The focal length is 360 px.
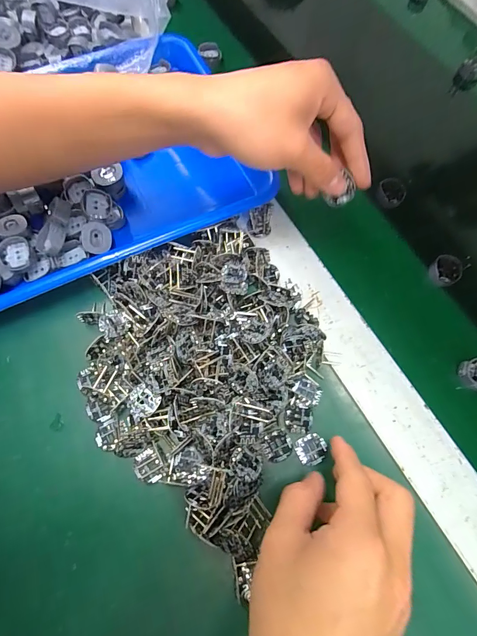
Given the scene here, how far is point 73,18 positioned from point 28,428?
18.09 inches

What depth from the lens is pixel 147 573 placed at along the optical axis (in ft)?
0.820

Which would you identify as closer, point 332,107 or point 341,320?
point 332,107

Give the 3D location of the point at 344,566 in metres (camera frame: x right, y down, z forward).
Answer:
(0.049, 0.116, 0.166)

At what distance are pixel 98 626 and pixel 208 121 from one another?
1.103 feet

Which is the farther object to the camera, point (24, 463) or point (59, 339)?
point (59, 339)

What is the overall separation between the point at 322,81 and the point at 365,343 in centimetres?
20.0

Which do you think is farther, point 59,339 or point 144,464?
point 59,339

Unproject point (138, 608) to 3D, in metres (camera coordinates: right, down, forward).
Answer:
(-0.068, 0.197, 0.241)

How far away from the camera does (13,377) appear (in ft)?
0.958

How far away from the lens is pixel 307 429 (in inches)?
11.22

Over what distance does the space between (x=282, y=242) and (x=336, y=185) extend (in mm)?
83

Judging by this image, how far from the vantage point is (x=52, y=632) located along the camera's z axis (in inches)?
9.07

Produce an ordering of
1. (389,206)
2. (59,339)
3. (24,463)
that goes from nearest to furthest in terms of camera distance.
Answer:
(24,463)
(59,339)
(389,206)

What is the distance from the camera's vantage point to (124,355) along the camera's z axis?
0.962 ft

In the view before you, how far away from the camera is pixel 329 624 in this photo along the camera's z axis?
0.158 m

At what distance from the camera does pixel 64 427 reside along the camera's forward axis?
0.280 m

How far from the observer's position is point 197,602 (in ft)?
0.797

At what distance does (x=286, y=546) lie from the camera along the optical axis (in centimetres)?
18.9

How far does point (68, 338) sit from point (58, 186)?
141 millimetres

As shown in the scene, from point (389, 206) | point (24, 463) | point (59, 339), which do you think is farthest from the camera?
point (389, 206)

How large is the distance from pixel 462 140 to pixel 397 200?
22.91 inches

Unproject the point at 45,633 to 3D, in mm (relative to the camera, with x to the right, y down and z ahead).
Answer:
(-125, 203, 229)
